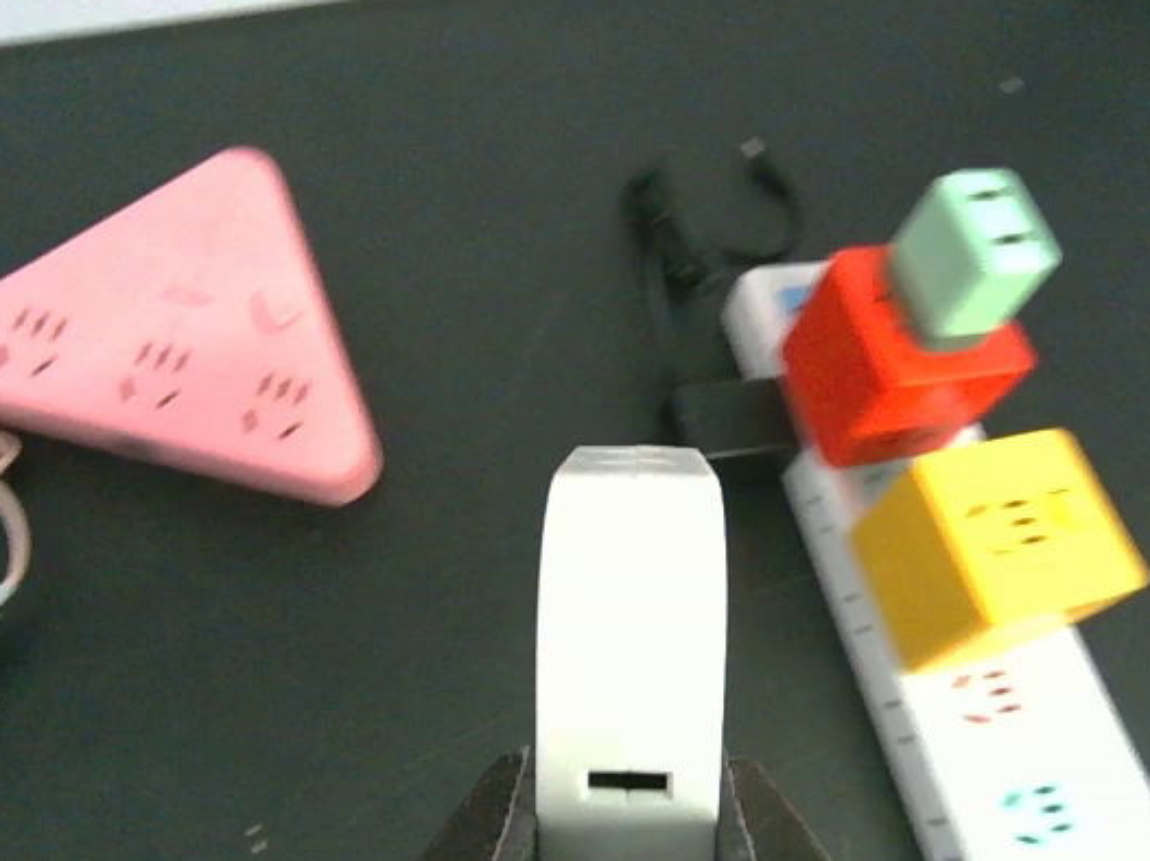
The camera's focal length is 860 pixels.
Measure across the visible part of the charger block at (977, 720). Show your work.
Physical span ≈ 8.5 cm
Edges: (887, 755), (1097, 674)
Span in pixels = sqrt((1097 - 887)^2 + (755 - 674)^2) = 225 px
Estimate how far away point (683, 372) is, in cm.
37.9
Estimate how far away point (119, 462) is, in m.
0.309
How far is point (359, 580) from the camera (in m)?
0.308
